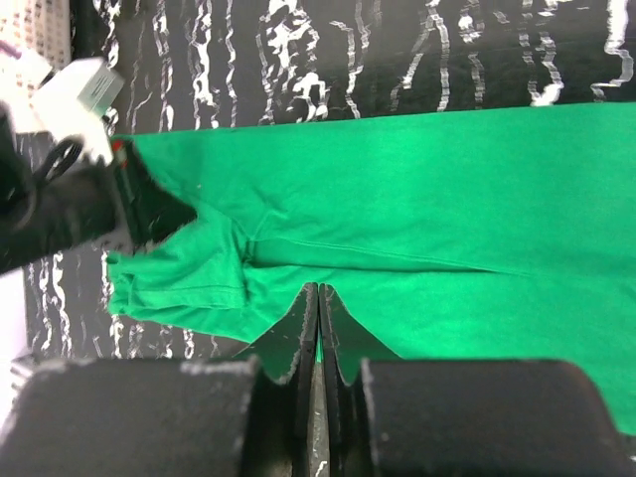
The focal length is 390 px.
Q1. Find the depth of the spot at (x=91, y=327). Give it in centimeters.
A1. ~55.1 centimeters

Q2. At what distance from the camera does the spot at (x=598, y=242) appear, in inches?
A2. ~10.1 inches

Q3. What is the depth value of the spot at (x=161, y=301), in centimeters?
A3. ~44.3 centimeters

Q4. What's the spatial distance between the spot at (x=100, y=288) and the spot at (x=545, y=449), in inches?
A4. ~23.5 inches

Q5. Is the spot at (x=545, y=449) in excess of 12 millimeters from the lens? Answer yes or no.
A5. yes

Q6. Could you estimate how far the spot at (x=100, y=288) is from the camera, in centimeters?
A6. ~53.1 centimeters

